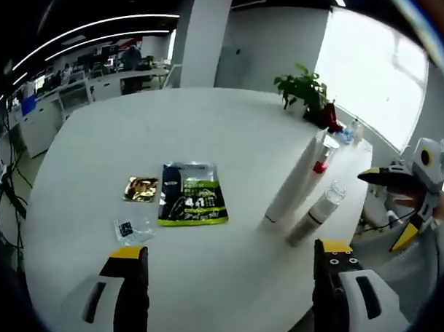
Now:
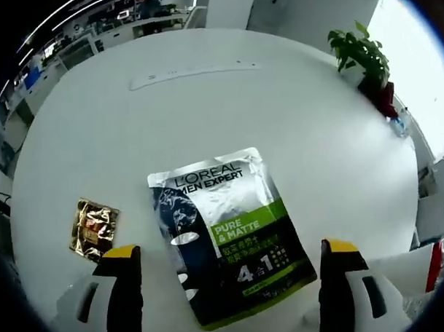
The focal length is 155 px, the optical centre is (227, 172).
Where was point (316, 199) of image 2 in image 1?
[251, 172]
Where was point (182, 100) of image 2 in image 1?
[181, 138]
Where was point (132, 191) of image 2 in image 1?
[164, 170]
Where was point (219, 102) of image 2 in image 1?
[200, 138]
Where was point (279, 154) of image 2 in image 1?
[230, 157]
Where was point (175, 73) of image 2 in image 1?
[173, 124]
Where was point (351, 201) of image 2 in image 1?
[277, 174]
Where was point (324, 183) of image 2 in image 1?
[256, 166]
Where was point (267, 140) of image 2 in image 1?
[224, 152]
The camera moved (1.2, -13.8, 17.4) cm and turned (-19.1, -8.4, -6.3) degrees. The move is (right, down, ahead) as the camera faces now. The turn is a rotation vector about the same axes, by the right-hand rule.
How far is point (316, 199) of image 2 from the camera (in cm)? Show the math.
In image 1: (251, 172)
Lens distortion: too large to triangulate
Estimated depth ≈ 15.4 cm
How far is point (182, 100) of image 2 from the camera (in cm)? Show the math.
In image 1: (181, 138)
Lens distortion: too large to triangulate
Estimated depth ≈ 20.0 cm
